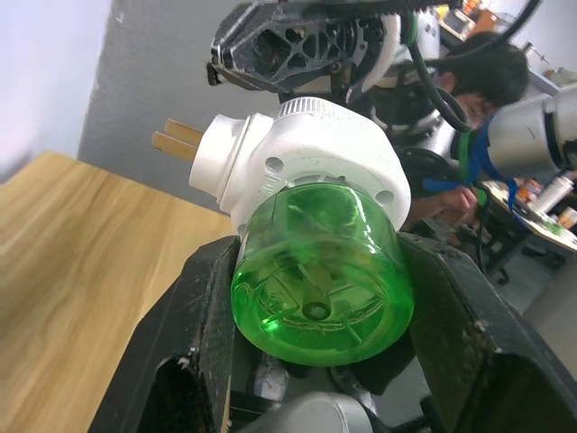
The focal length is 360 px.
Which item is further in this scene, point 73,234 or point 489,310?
point 73,234

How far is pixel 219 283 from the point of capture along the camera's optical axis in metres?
0.076

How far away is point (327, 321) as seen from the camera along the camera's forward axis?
8.9 cm

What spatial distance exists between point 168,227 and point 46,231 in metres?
0.148

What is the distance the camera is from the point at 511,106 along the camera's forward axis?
0.986ft

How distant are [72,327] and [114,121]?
0.528 m

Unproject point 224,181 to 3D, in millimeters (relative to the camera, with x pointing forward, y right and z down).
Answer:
(115, -20, -11)

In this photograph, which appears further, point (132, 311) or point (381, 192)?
point (132, 311)

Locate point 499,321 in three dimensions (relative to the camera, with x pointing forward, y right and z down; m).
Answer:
(0.061, 0.036, 0.018)

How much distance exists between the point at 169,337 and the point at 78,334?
0.336 m

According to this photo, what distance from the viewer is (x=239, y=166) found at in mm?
108

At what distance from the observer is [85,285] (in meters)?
0.378

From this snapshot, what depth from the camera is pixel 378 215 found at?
0.091 metres

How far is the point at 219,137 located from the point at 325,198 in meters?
0.048

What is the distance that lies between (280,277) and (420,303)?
32mm

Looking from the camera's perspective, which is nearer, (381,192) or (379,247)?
(379,247)

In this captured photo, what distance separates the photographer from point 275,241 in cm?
8.1

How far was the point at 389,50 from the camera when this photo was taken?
0.162 meters

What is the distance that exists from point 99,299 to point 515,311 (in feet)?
1.295

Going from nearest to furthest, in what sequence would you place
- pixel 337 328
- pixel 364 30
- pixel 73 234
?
pixel 337 328 < pixel 364 30 < pixel 73 234

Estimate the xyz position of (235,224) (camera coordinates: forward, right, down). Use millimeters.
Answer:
(111, -16, 2)

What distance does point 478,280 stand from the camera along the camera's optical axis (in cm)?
6.9

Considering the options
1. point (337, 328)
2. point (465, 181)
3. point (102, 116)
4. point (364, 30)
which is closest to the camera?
point (337, 328)
